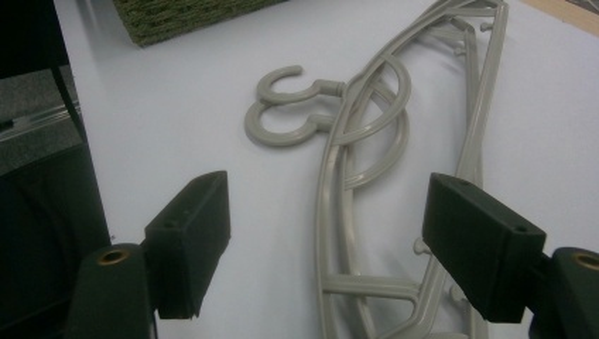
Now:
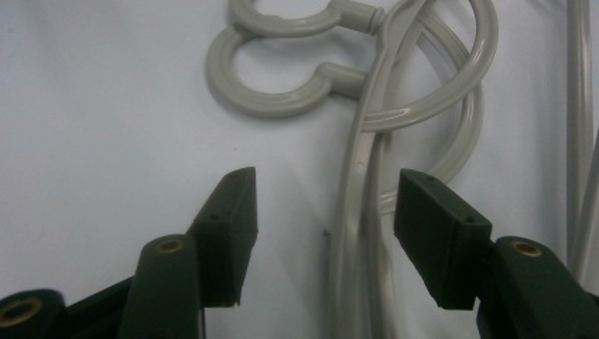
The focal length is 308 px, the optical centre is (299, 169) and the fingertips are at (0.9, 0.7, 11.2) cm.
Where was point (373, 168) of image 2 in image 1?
[339, 165]
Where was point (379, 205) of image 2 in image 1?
[343, 185]
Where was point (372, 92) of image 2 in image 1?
[336, 125]
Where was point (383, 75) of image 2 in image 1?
[344, 116]
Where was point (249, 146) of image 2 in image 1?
[269, 163]
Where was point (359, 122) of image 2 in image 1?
[329, 141]
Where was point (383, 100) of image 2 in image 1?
[344, 129]
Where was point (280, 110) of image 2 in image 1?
[287, 141]
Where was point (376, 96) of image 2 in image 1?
[339, 127]
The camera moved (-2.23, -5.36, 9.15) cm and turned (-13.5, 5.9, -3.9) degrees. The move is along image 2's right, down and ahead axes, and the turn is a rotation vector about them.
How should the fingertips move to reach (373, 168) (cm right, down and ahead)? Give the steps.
Match in image 1: (339, 165)
Lens distortion: small
Corrected for the turn = (339, 165) rotated by (13.5, -5.9, 3.9) degrees = (310, 93)
Parallax in y = 93 - 168 = -75 px
Pixels from centre = 93 - 169 = -76 px
Depth = (focal length × move down - pixels from centre × move ahead) / parallax = (308 × (-5.36) - (-76) × 9.15) / (-75) = (-1650.88 - (-695.4)) / (-75) = -955.48 / (-75) = 12.7 cm
Right of the camera = (x - centre x) × depth / focal length = (373 - 299) × 12.7 / 308 = 3.1 cm
Down from the camera = (y - centre y) × depth / focal length = (168 - 169) × 12.7 / 308 = 0.0 cm
From the fingertips = (right, down, depth) - fingertips = (3.1, 0.0, 12.7) - (0.9, 0.7, 11.2) = (2.2, -0.7, 1.5) cm
Between the fingers? no
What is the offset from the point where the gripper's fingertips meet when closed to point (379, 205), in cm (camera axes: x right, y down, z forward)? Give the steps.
Match in image 1: (343, 185)
Lens distortion: small
Corrected for the turn = (343, 185) rotated by (13.5, -5.9, 3.9) degrees = (313, 114)
Parallax in y = 114 - 205 = -91 px
Pixels from centre = 114 - 169 = -55 px
Depth = (focal length × move down - pixels from centre × move ahead) / parallax = (308 × (-5.36) - (-55) × 9.15) / (-91) = (-1650.88 - (-503.25)) / (-91) = -1147.63 / (-91) = 12.6 cm
Right of the camera = (x - centre x) × depth / focal length = (379 - 299) × 12.6 / 308 = 3.3 cm
Down from the camera = (y - centre y) × depth / focal length = (205 - 169) × 12.6 / 308 = 1.5 cm
From the fingertips = (right, down, depth) - fingertips = (3.3, 1.5, 12.6) - (0.9, 0.7, 11.2) = (2.4, 0.8, 1.4) cm
Between the fingers? maybe
